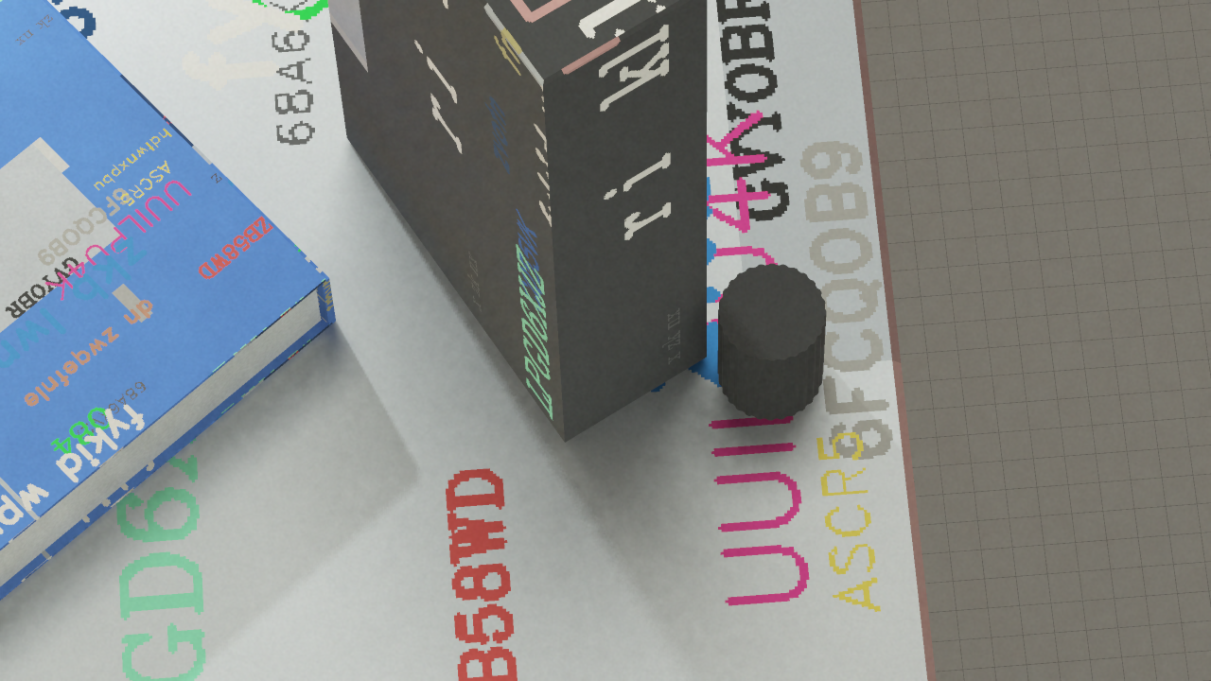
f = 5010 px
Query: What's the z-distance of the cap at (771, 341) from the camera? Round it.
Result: 106cm
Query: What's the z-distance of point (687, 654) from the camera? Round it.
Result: 106cm
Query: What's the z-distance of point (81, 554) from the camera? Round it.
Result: 107cm
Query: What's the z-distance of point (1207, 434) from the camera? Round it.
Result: 193cm
